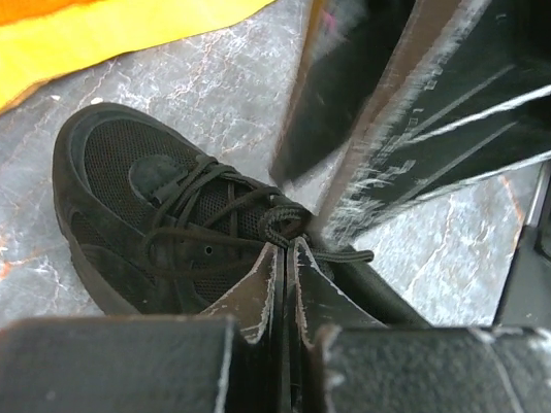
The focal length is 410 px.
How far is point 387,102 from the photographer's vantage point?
0.100 meters

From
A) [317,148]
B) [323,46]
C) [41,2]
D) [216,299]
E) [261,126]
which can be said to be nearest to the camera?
[323,46]

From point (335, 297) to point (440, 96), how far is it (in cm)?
5.8

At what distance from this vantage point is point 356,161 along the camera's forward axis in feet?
0.356

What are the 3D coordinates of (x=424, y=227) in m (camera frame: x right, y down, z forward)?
(0.128, 0.018, 0.343)

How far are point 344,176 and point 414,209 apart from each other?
25.7 cm

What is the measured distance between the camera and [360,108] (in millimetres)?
148

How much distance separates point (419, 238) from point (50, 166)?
0.285 metres

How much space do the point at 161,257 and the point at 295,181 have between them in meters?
0.086

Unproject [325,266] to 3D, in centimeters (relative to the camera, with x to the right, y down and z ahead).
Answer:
(2.3, 2.8, 18.9)

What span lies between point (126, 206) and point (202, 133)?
0.413ft

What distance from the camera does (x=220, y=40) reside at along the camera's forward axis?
36.8 cm

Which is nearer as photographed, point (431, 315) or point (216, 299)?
point (216, 299)

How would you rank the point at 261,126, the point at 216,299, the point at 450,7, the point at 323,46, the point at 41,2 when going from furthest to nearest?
the point at 261,126
the point at 41,2
the point at 216,299
the point at 323,46
the point at 450,7

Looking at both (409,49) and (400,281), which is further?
(400,281)

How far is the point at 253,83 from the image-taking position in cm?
35.7

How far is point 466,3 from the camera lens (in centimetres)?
8.0

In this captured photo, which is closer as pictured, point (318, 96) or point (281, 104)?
point (318, 96)

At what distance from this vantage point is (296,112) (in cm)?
13.8

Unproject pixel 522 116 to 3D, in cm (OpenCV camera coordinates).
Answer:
(7.5, -2.7, 11.8)

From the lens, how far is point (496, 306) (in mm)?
329

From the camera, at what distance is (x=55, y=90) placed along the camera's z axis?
301 millimetres

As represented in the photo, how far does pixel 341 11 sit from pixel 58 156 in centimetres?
17.8
